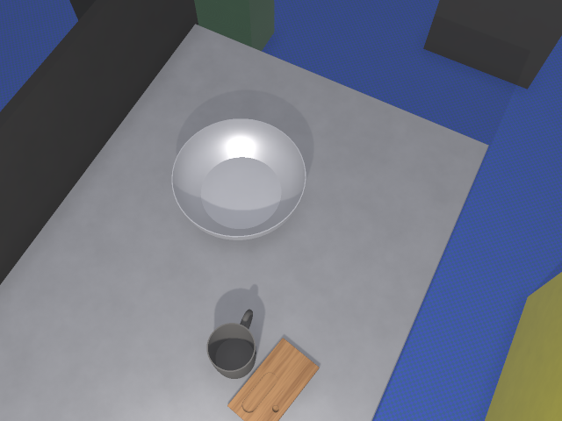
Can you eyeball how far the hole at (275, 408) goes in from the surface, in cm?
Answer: 0.7
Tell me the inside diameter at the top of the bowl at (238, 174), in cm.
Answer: 25.1
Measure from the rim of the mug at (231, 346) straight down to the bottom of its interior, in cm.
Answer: 9.3
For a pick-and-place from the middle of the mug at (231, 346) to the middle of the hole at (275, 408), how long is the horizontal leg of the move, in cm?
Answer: 11.4
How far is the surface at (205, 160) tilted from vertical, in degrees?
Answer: 47
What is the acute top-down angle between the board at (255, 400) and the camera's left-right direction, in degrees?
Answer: 51
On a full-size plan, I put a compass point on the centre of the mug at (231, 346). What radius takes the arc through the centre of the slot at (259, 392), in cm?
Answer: 7.6
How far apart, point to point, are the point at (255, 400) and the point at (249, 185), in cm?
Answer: 41.8
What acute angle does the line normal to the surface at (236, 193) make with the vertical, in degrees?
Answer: 0
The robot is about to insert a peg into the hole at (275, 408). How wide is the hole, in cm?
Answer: 1.2
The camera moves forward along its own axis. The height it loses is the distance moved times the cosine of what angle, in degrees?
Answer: 25
